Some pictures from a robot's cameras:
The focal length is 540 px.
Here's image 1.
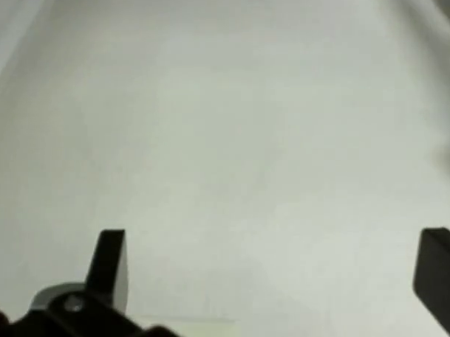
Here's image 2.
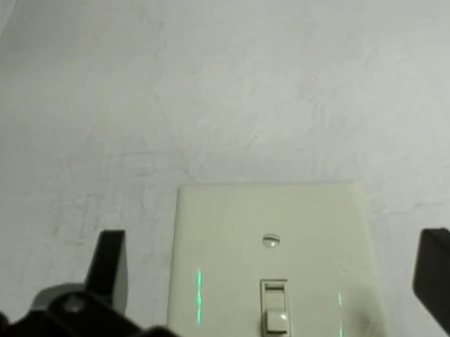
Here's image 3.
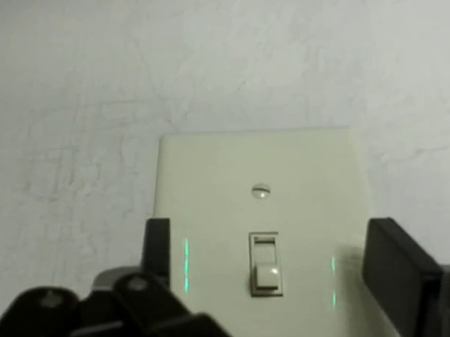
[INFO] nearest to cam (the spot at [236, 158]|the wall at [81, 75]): spot at [236, 158]
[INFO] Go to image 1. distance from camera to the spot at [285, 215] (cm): 35.2
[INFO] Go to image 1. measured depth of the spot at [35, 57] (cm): 50.5
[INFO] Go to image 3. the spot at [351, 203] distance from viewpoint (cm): 20.0
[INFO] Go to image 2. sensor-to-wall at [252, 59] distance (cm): 29.9
